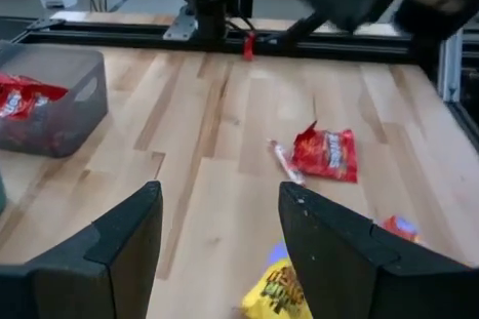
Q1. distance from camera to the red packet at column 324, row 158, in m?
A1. 0.374 m

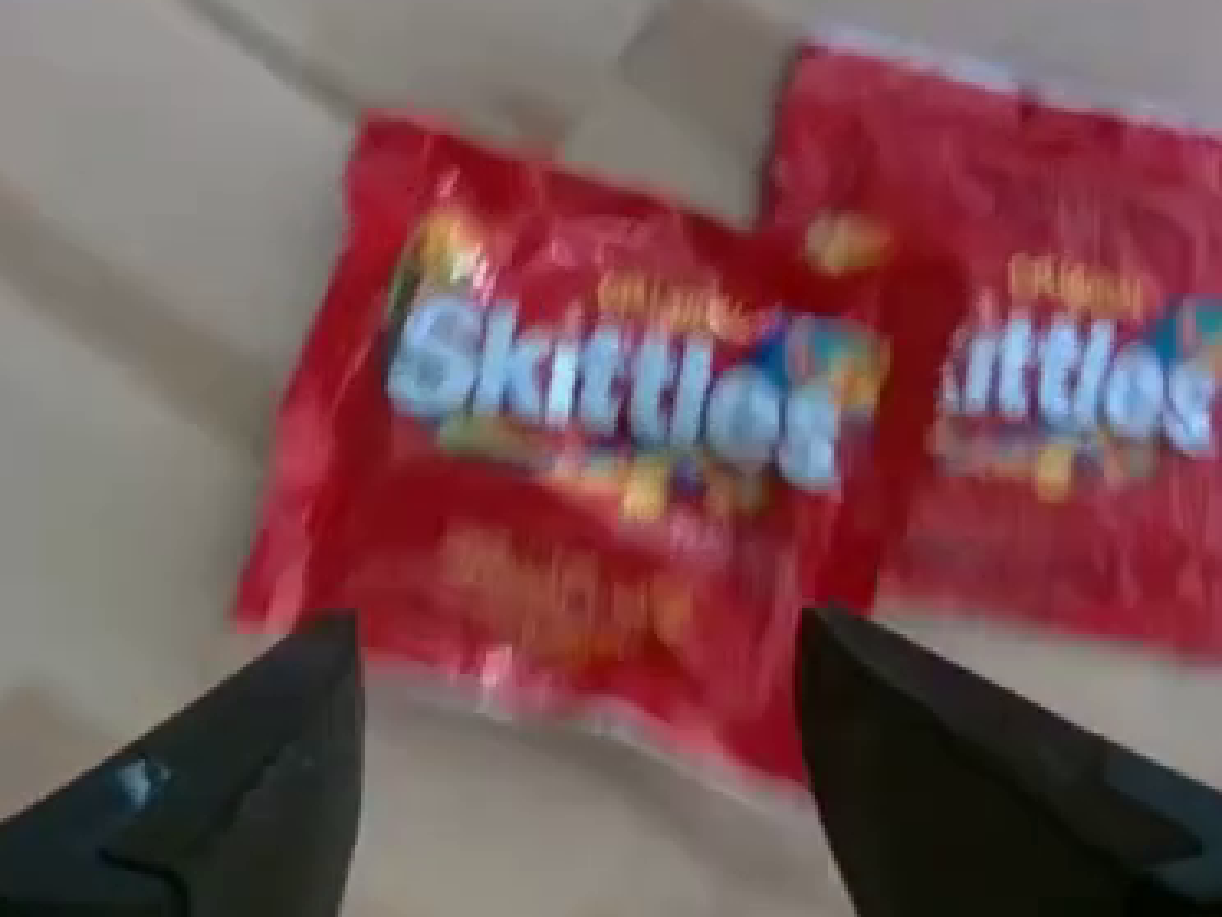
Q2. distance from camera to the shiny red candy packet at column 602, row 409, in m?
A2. 0.139 m

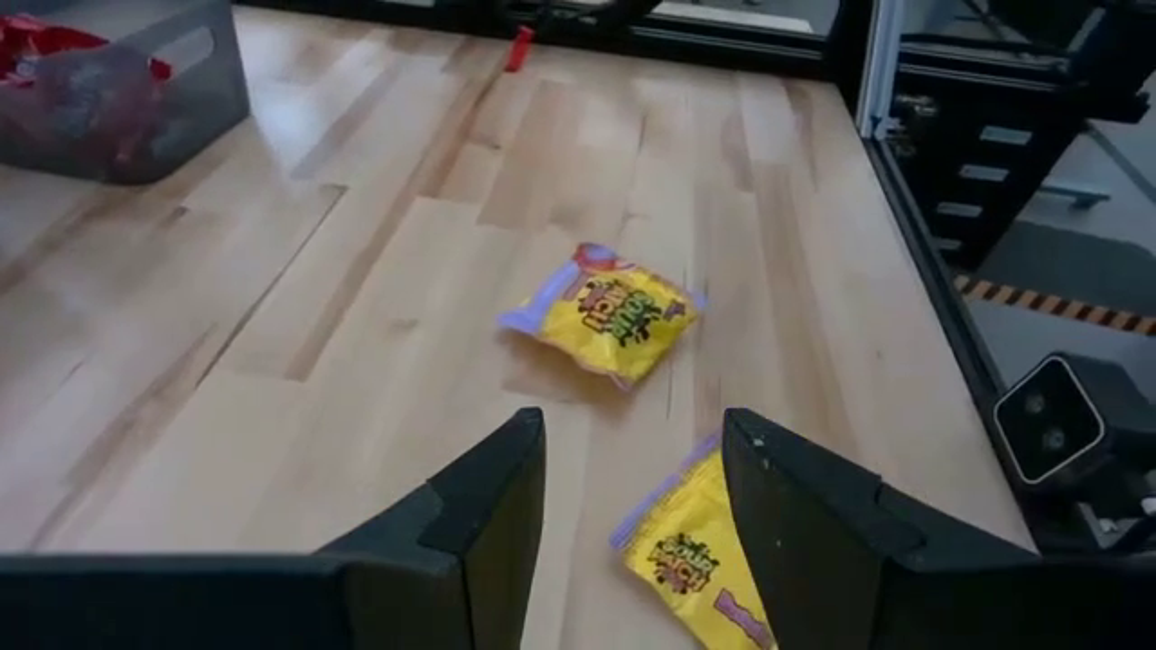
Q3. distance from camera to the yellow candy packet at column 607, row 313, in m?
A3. 0.281 m

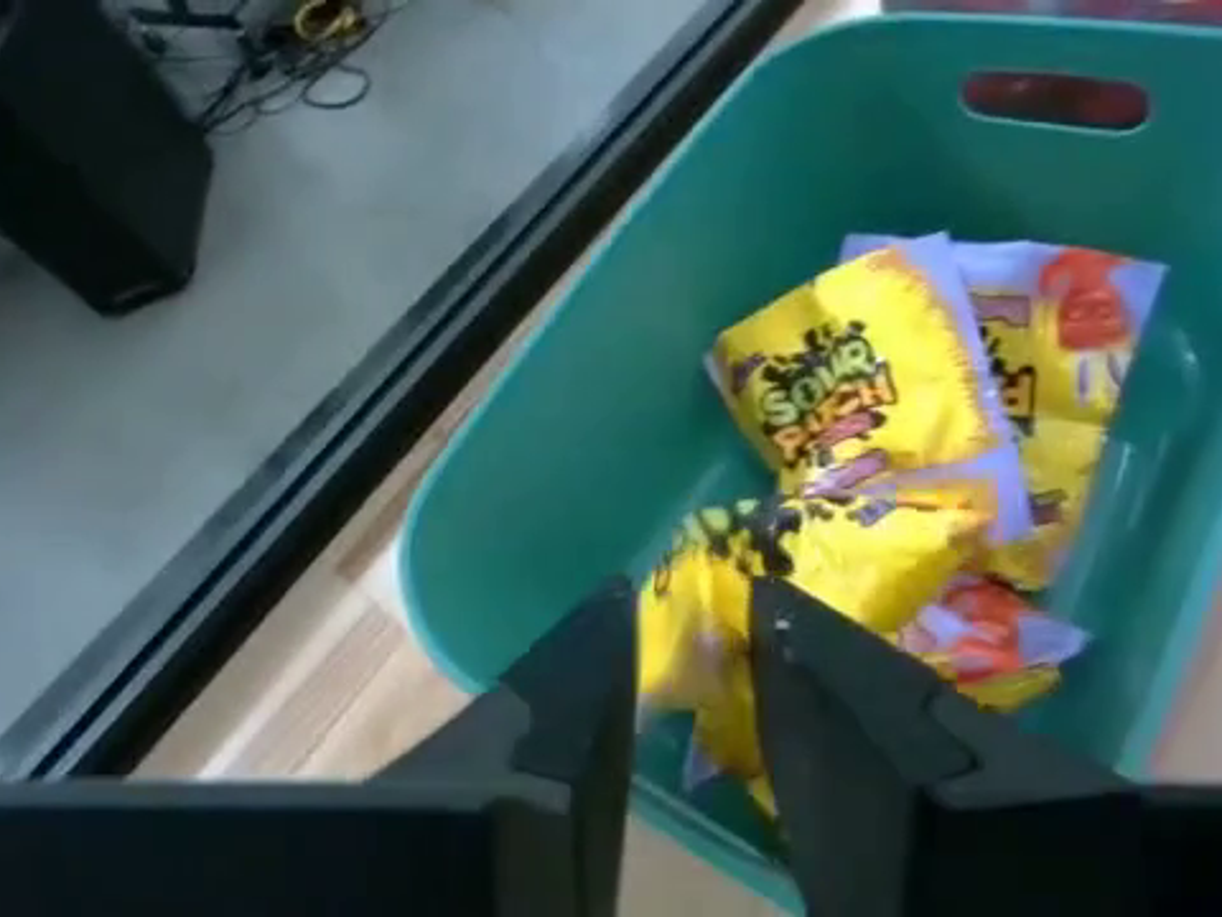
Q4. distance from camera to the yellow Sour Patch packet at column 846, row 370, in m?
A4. 0.206 m

